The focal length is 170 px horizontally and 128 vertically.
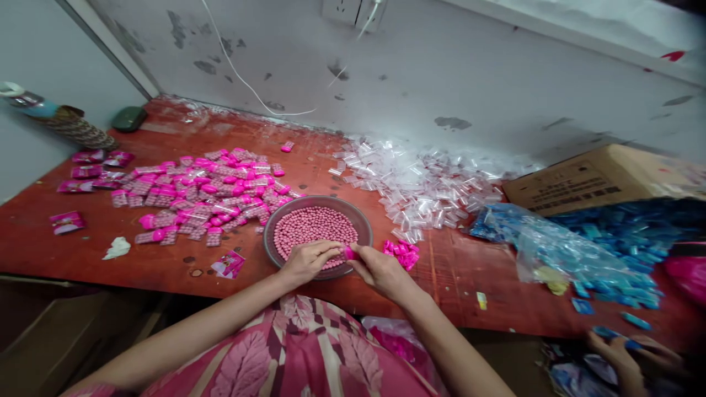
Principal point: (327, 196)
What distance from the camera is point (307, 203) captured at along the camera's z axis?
55.6 cm

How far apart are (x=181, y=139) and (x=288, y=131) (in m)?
0.421

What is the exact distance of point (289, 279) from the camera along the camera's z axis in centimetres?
26.3

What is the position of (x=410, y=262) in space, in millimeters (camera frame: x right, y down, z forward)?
(271, 285, 561)

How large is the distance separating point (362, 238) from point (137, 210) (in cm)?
69.9

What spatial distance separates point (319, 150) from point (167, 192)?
57.1cm

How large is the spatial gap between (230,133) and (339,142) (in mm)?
473

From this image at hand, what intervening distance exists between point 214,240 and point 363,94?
0.849 meters

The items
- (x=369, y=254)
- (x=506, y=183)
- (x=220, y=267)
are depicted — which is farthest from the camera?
(x=506, y=183)

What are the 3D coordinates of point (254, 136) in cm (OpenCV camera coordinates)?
(-31.7, -34.7, 73.5)

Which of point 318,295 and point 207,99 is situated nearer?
point 318,295

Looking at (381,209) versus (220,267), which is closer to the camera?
(220,267)

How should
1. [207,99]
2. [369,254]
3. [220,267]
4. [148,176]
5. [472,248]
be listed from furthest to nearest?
[207,99] → [472,248] → [148,176] → [220,267] → [369,254]

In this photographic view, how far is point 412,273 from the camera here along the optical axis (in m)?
0.566

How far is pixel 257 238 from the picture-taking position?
0.534m

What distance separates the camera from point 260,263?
51.5 cm

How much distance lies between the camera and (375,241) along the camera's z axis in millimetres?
598

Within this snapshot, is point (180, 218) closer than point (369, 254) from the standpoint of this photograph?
No

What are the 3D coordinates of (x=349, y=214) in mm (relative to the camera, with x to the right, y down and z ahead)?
(68, 75, 555)

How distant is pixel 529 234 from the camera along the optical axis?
0.549 meters

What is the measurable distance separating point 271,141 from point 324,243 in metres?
0.656

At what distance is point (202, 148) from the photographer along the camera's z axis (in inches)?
26.65

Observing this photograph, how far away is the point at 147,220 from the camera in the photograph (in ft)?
1.587
